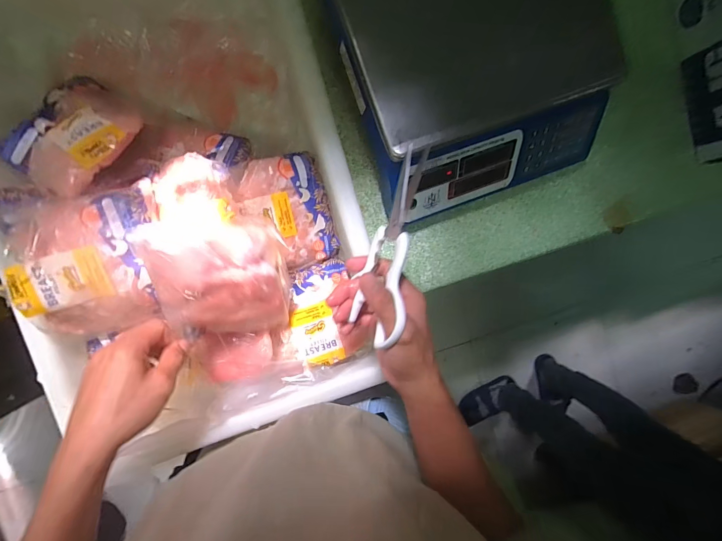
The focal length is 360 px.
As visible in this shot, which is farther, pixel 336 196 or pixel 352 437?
pixel 336 196

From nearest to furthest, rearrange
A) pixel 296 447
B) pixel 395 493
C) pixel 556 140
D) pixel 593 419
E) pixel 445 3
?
pixel 395 493 < pixel 296 447 < pixel 445 3 < pixel 556 140 < pixel 593 419

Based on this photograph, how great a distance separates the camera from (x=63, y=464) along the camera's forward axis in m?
0.294

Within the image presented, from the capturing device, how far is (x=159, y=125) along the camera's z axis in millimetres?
473

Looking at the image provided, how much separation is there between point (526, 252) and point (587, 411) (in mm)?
916

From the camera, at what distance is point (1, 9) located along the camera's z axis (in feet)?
1.403

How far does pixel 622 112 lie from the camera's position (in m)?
0.619

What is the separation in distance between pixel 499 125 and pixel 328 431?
1.354 feet

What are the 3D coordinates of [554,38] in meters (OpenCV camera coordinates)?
(0.227, -0.272, 0.428)

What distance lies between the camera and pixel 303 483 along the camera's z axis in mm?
315

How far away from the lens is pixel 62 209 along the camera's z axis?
37.9 cm

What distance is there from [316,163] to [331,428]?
1.084ft

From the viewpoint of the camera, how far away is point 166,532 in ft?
1.004

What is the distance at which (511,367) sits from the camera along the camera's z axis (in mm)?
1566

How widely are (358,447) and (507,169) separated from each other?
416mm

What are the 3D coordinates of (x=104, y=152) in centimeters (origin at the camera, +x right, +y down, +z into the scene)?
(-28.0, -12.9, 39.8)

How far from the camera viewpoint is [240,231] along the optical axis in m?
0.386

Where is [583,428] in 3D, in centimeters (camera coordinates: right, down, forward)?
(70.5, 50.1, 115.5)

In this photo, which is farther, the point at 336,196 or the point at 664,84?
the point at 664,84

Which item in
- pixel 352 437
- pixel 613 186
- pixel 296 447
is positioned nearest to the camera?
pixel 296 447

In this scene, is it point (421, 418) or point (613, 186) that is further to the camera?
point (613, 186)

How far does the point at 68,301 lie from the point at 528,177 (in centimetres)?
61.3

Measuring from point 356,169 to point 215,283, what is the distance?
0.892 ft
